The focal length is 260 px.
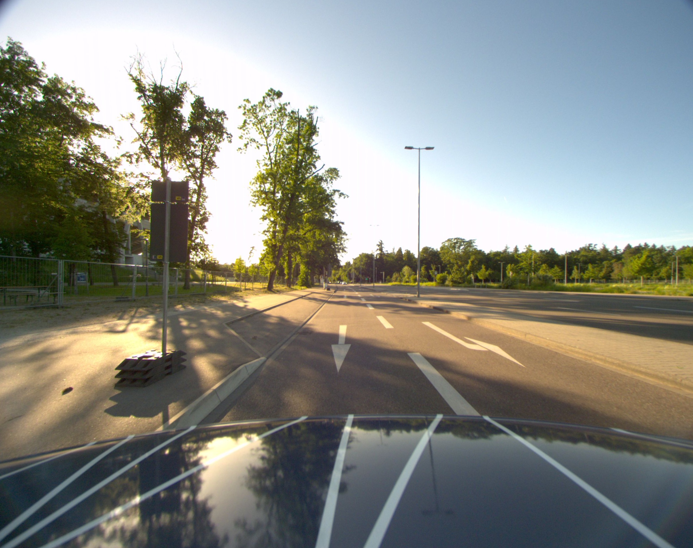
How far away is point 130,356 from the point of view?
5.40 metres

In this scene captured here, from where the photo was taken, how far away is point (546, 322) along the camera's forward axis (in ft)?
28.0

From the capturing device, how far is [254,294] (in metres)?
25.7

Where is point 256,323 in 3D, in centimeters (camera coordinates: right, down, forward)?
(-348, 193, 1014)

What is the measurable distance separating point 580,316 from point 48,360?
16145 mm

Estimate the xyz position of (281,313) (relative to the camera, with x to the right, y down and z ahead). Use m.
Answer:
(-3.28, 2.00, 13.33)

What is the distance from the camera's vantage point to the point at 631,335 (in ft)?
22.7

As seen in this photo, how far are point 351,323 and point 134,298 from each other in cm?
1531

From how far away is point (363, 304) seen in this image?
1770 centimetres

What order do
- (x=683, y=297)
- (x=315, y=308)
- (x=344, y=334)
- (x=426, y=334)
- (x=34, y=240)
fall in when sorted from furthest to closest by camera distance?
(x=34, y=240) > (x=683, y=297) > (x=315, y=308) > (x=344, y=334) > (x=426, y=334)

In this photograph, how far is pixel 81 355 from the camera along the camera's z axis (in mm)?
5372

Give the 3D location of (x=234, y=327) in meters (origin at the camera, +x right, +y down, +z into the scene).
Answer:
(-3.93, 1.88, 9.29)

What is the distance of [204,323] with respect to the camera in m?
9.33

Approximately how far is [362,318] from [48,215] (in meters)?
27.2

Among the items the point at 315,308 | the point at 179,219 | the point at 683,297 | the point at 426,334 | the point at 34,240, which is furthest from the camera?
the point at 34,240

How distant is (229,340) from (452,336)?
6.21 metres

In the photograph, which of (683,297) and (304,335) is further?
(683,297)

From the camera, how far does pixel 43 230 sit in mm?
19731

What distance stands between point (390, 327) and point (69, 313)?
40.4 feet

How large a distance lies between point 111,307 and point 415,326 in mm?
13829

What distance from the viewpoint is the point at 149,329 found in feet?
26.7

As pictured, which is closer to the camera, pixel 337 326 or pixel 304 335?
pixel 304 335
